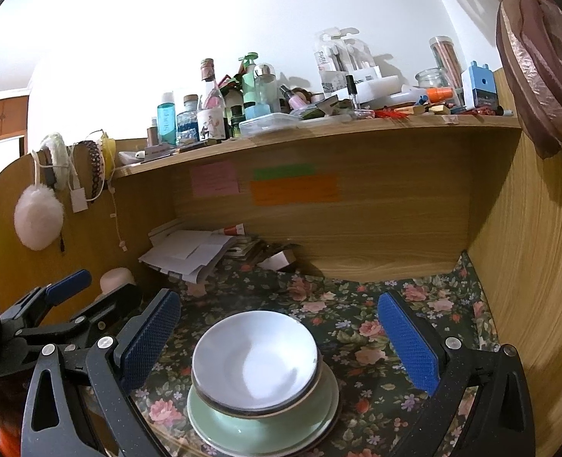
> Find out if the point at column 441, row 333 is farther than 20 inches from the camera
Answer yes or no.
No.
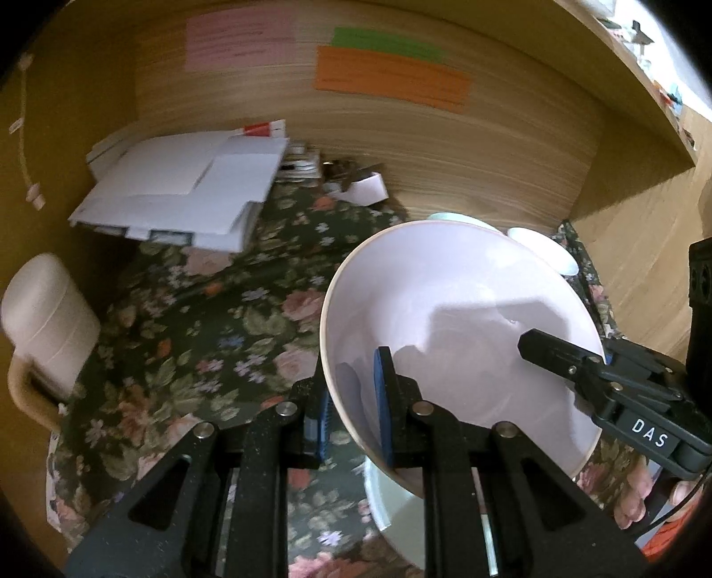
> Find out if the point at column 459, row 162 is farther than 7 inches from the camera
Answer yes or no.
Yes.
